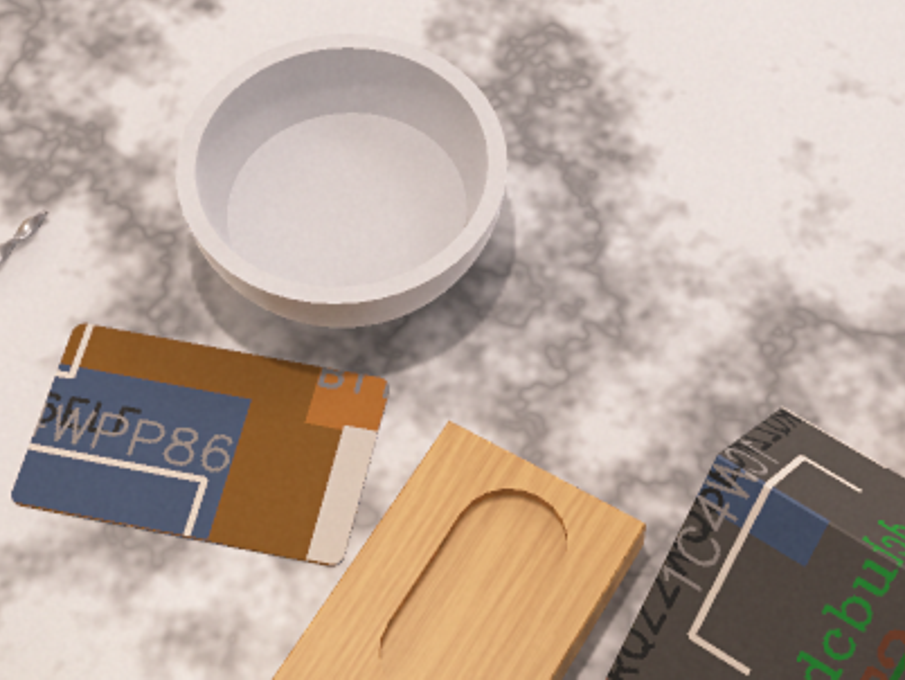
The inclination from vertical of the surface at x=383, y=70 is 10 degrees.
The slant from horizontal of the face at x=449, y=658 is 0 degrees.
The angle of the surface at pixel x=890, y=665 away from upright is 42 degrees.
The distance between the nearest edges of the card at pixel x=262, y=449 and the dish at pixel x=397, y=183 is 0.4 in.
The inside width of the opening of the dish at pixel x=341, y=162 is 3.0 in.
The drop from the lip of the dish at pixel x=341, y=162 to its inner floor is 0.9 in.
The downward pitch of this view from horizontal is 59 degrees.
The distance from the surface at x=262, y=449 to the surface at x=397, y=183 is 3.4 in.
